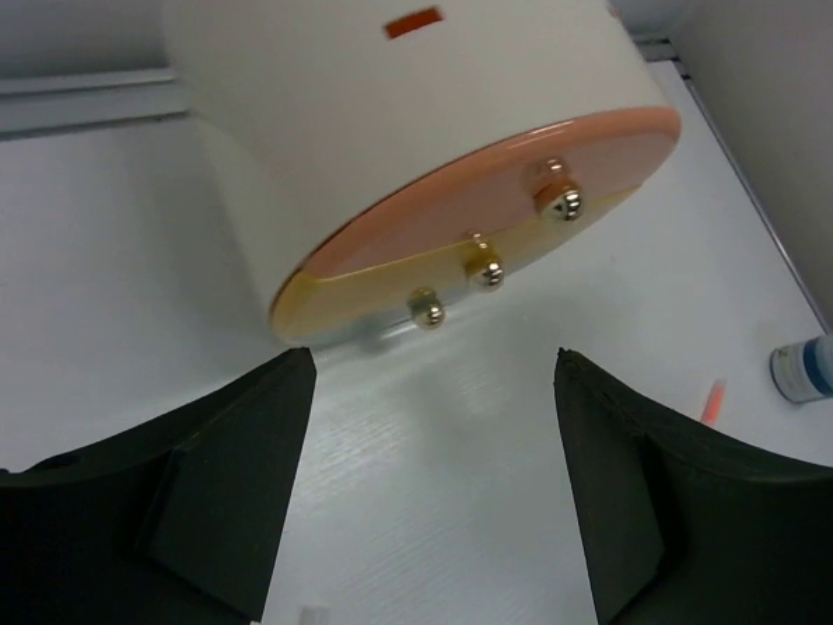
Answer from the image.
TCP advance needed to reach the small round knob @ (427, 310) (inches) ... 5.8
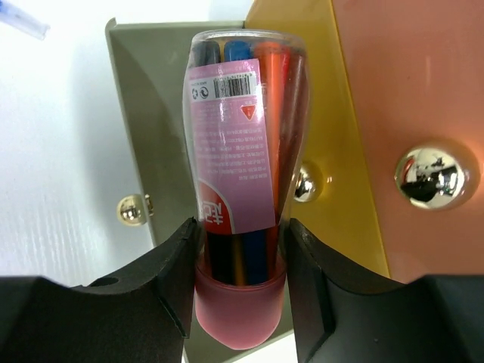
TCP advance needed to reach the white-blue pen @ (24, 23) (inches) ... 6.6
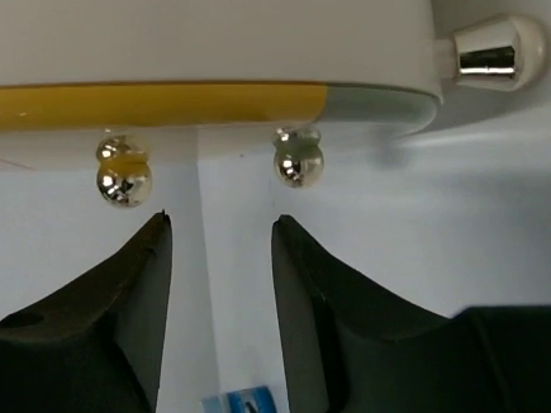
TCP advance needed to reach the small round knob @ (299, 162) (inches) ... 2.3
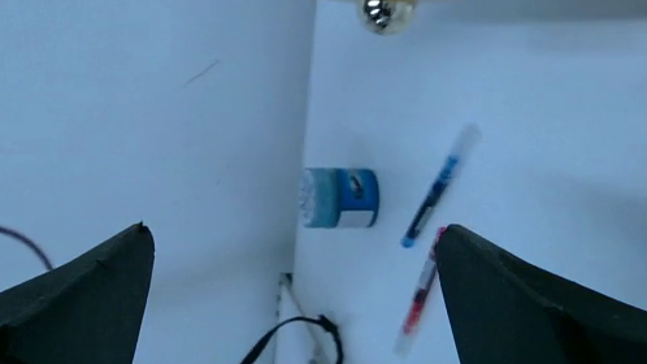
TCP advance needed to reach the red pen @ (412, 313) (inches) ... 4.4
